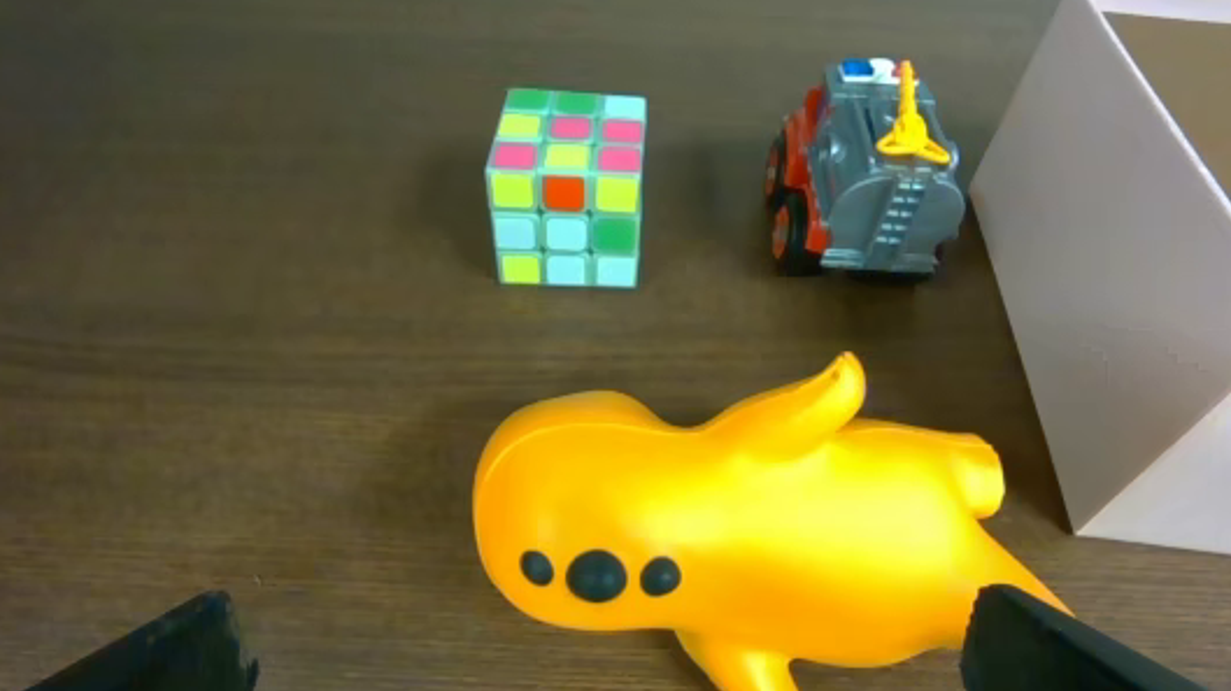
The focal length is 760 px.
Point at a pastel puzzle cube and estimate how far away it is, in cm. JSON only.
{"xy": [561, 173], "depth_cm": 26.2}
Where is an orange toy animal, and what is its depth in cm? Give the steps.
Location: (769, 531)
Edge pixels: (564, 625), (942, 433)
Size in pixels = sqrt((942 - 564)**2 + (625 - 433)**2) = 424 px
True size ~ 10.5 cm
Distance from the camera = focal length * true size / size in pixels = 760 * 10.5 / 424 = 18.8 cm
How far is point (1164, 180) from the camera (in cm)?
21.7
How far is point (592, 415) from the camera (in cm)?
19.5
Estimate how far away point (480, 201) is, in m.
0.347
